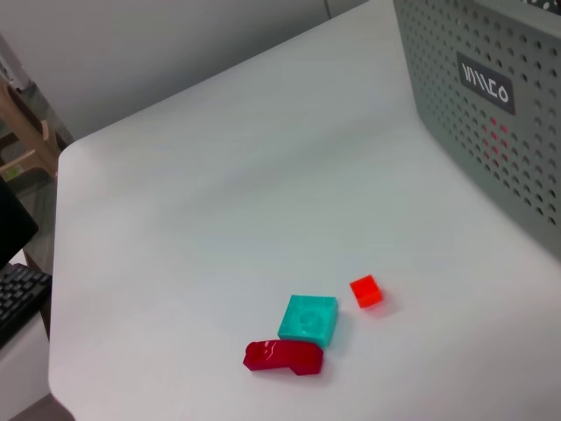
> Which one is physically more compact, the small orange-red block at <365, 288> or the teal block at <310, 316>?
small orange-red block
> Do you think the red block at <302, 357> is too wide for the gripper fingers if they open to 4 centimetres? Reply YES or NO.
NO
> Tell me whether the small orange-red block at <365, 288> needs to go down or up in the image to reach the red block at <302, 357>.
down
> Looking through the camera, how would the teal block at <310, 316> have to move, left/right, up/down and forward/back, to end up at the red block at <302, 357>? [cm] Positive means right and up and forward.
-0.6, -2.0, -2.1
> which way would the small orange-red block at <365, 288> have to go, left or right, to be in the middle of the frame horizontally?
left
